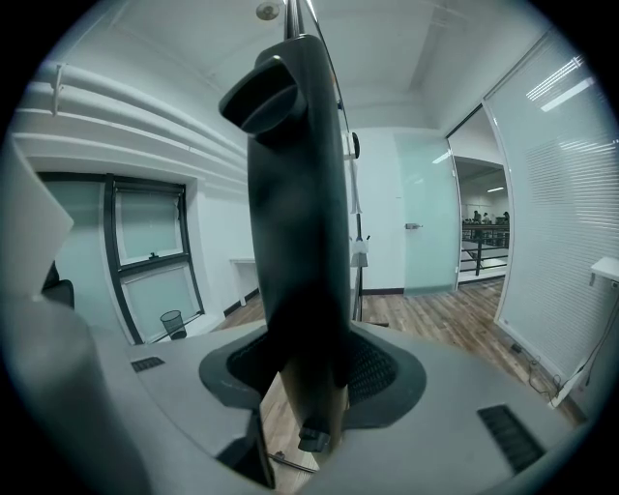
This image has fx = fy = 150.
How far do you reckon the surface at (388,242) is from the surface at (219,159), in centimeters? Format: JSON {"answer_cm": 251.4}
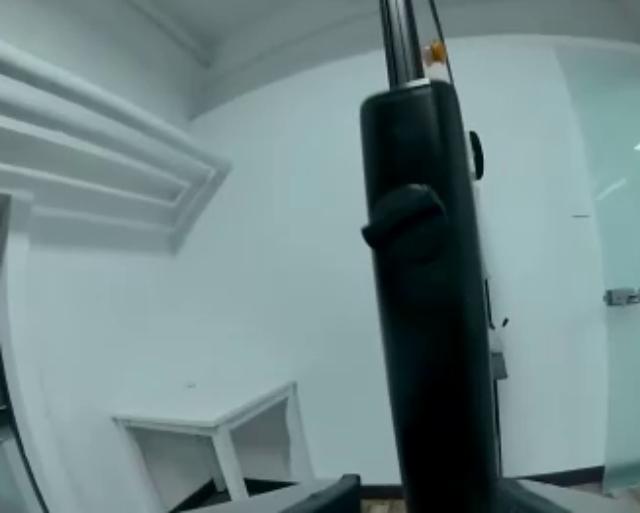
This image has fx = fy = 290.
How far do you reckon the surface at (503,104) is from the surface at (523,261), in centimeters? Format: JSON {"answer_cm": 80.6}
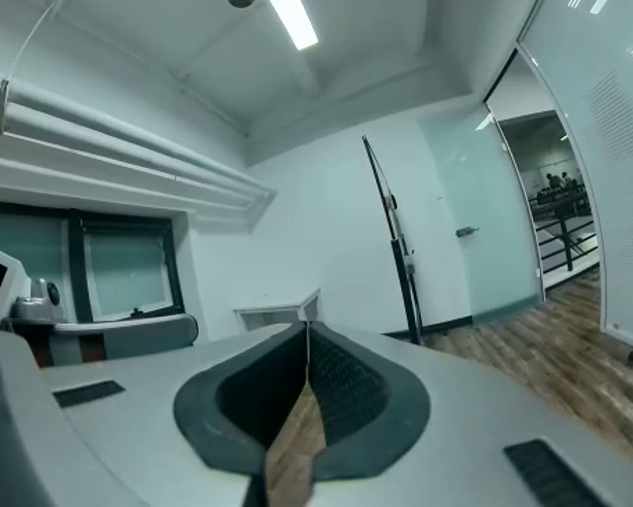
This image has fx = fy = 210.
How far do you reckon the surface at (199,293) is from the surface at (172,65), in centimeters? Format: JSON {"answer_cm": 242.9}
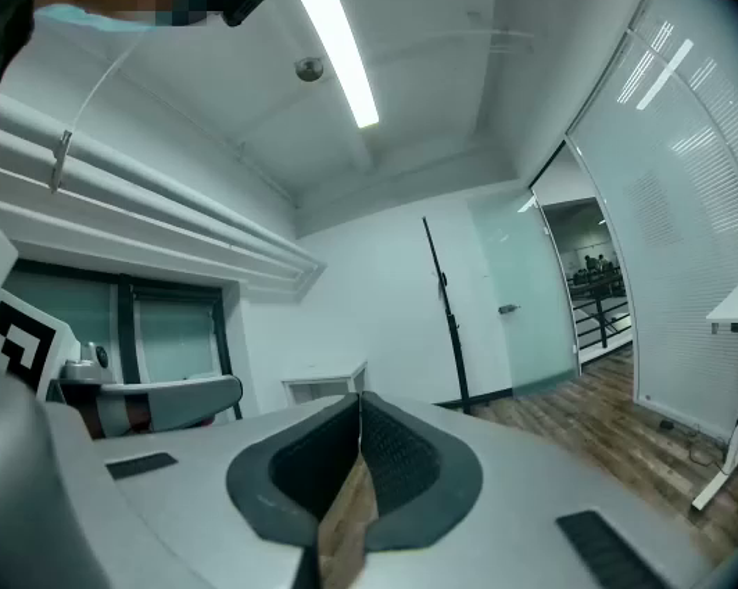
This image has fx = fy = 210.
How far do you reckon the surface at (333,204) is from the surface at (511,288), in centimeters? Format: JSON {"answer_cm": 255.0}
